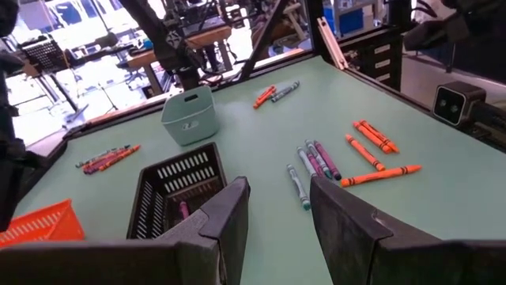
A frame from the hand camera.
Q: Which side of the pale blue-grey crayon seen at (299, 189) do I put my fingers on to slide it closer to the gripper, left or right, in the camera view?
A: right
Q: Of two statements, 'the orange bin seen at (60, 225) is left of the centre' and 'the orange bin seen at (60, 225) is right of the centre', which is false, the first or the second?
A: the second
